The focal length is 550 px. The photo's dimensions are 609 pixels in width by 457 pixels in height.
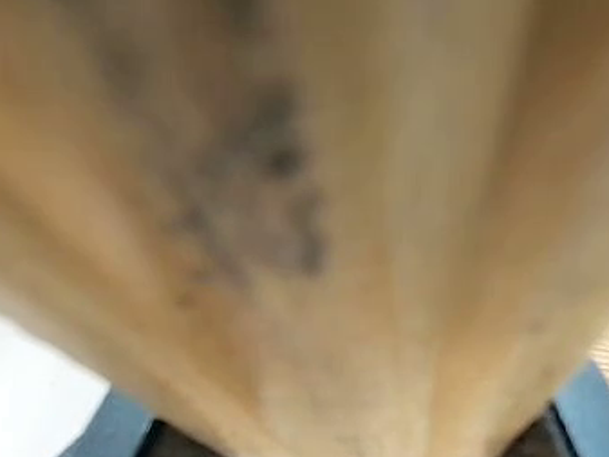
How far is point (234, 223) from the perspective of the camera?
0.152 ft

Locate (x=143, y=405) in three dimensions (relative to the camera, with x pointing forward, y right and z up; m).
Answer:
(0.069, -0.020, -0.022)

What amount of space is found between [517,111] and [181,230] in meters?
0.028

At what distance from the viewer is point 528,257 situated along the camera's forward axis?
4.7 cm

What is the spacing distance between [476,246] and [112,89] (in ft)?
0.098

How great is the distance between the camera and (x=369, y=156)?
1.63 inches

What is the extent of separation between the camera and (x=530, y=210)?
0.044m

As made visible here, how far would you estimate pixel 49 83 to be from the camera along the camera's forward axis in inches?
1.63

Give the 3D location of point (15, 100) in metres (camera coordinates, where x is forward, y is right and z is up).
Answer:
(0.042, -0.019, 0.008)

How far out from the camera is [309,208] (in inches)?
1.75

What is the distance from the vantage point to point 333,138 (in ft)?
0.134

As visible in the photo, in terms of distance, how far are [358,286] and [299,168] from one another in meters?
0.013

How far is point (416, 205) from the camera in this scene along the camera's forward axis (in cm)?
4.4

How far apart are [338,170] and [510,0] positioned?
1.6 centimetres

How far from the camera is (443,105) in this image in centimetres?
3.9

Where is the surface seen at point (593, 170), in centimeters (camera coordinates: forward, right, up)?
(4.1, 2.2, 0.5)

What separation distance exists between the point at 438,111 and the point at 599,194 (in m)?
0.016
